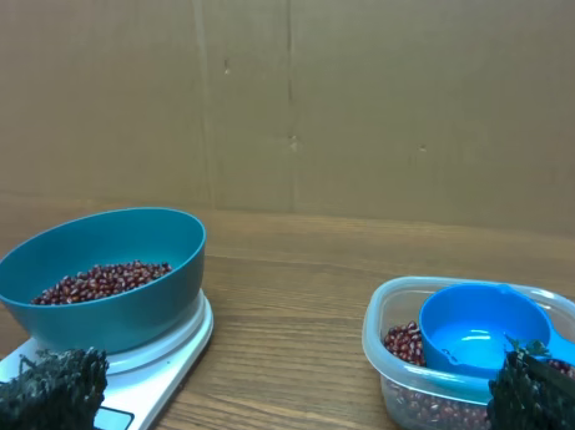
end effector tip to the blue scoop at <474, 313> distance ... 10.7 inches
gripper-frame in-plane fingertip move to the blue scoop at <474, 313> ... 5.4 inches to the right; 5.2 inches down
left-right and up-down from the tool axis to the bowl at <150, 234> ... 6.3 inches to the left; 4.5 inches down
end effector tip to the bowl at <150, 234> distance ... 14.2 inches
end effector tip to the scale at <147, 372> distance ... 10.6 inches
